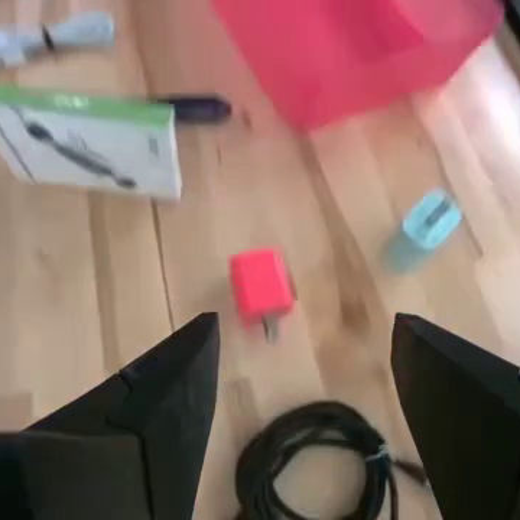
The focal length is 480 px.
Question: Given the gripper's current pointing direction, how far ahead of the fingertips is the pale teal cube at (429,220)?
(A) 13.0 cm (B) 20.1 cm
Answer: (B)

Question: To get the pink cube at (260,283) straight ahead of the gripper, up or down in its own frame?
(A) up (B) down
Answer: (B)

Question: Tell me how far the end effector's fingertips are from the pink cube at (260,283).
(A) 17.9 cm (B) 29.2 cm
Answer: (A)

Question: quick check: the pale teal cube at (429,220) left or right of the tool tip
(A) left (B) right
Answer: (B)

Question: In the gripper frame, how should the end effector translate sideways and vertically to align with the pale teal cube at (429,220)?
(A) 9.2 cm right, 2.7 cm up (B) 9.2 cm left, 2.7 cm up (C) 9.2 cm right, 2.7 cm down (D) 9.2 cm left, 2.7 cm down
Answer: (C)

